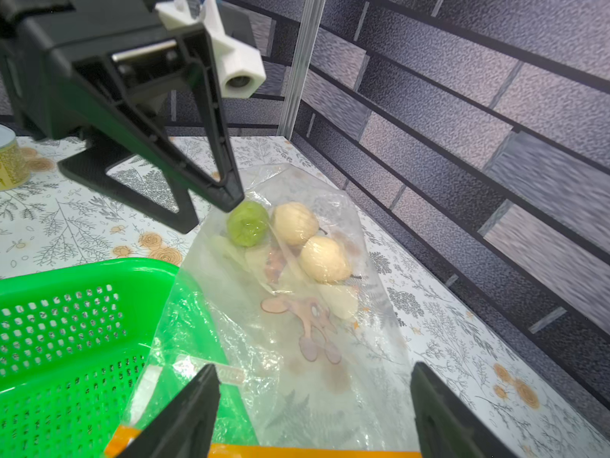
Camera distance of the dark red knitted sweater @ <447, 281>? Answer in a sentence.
I can't tell, because I don't see any dark red knitted sweater.
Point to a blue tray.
No blue tray in view, so I can't say.
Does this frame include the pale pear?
yes
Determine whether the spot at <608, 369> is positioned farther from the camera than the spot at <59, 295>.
yes
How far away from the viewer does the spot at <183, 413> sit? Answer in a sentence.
It's about 2.8 in away.
